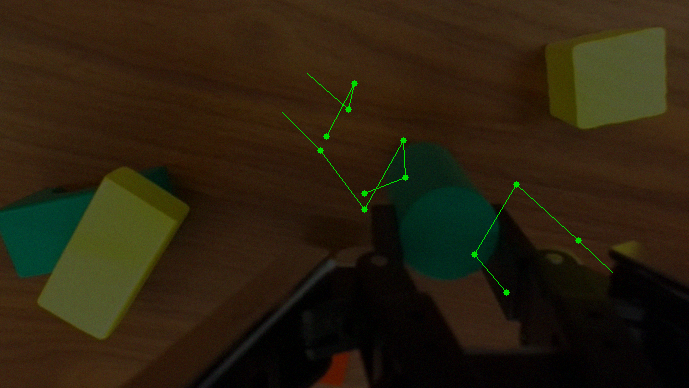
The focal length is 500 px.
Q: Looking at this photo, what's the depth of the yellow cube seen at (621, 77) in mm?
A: 158
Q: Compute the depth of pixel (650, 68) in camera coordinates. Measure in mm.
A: 156
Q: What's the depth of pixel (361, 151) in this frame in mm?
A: 206
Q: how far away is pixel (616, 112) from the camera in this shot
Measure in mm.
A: 162
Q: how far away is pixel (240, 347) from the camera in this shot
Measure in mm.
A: 94
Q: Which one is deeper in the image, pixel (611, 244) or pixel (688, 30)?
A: pixel (611, 244)
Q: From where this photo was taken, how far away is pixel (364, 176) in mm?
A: 209
